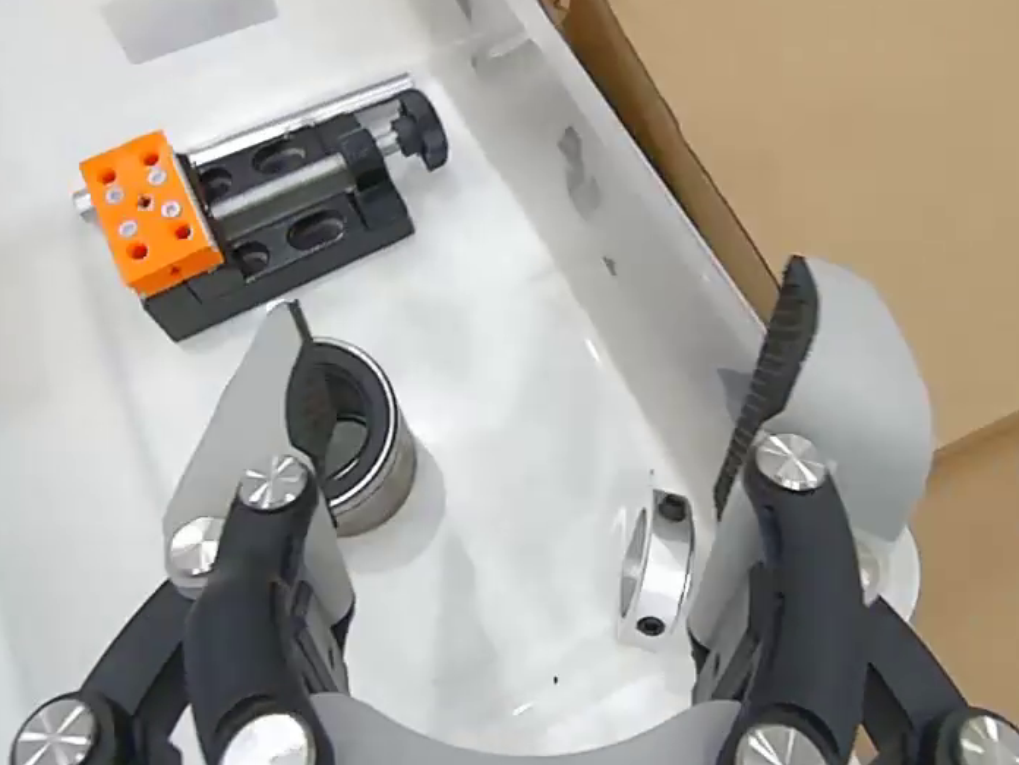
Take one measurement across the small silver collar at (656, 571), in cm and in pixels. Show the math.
True span ~ 5.1 cm
Opposite edges: (646, 644), (669, 492)
Apparent span = sqrt((669 - 646)**2 + (644 - 492)**2) = 154 px
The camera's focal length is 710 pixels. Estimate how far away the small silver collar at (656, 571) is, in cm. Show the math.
Depth = focal length * true span / apparent span = 710 * 5.1 / 154 = 23.5 cm
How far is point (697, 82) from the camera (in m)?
0.27
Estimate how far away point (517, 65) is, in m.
0.27
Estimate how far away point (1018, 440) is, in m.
0.28
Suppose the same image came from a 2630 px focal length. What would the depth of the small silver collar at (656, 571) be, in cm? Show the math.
Depth = focal length * true span / apparent span = 2630 * 5.1 / 154 = 87.1 cm
